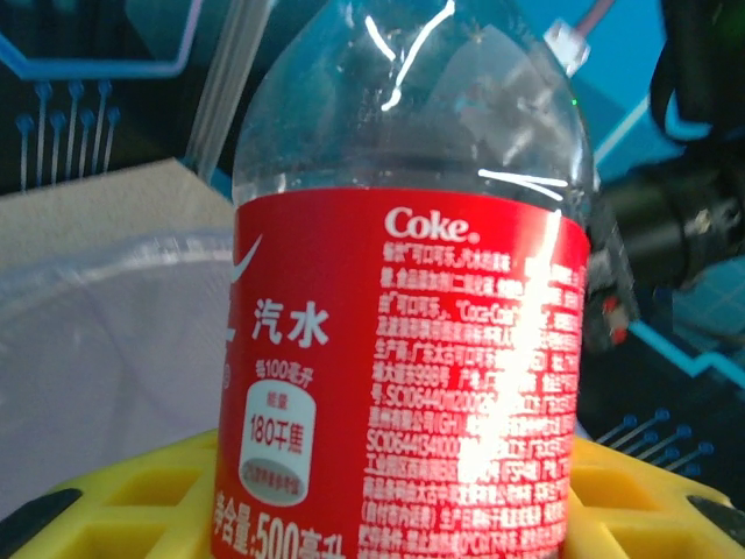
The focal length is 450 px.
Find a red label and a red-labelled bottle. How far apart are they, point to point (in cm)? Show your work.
Red label: at (404, 328), depth ~ 5.1 cm
Red-labelled bottle: at (414, 157), depth ~ 5.8 cm
Offset in the image plane ~ 2.1 cm
Depth offset = 5.8 - 5.1 = 0.7 cm
Distance = sqrt(offset in the image plane**2 + depth offset**2) = sqrt(2.1**2 + 0.7**2) = 2.2 cm
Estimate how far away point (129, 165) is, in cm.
65.9
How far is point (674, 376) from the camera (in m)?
0.605
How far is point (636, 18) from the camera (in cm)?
42.0
